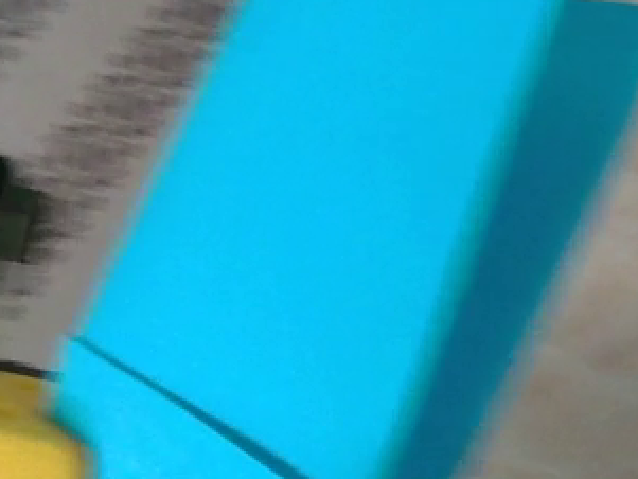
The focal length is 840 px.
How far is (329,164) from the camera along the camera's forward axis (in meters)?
0.141

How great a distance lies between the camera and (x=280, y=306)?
0.454 feet

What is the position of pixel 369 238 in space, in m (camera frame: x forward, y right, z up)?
(0.128, 0.008, 0.000)

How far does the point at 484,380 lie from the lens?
0.118 meters

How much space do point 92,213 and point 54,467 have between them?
616mm

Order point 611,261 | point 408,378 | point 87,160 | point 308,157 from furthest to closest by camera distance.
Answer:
point 87,160 > point 611,261 > point 308,157 > point 408,378

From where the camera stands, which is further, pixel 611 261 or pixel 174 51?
pixel 174 51

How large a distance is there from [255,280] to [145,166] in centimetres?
65.9

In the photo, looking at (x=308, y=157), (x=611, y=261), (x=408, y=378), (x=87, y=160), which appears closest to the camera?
(x=408, y=378)

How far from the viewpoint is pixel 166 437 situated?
5.94 inches

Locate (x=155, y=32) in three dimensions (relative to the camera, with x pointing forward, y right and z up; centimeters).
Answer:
(79.0, -15.1, 19.4)

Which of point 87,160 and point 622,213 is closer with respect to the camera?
point 622,213

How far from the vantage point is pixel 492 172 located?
0.377 feet

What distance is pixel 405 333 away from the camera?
117 millimetres

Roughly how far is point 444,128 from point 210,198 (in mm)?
58

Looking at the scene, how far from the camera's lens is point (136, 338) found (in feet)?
0.547

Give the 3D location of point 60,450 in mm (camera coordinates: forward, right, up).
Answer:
(167, -50, -41)

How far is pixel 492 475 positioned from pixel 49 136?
1.662 ft

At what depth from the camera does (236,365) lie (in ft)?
0.465

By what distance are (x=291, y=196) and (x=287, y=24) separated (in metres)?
0.041

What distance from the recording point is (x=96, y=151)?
0.762 m

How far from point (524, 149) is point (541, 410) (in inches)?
12.48
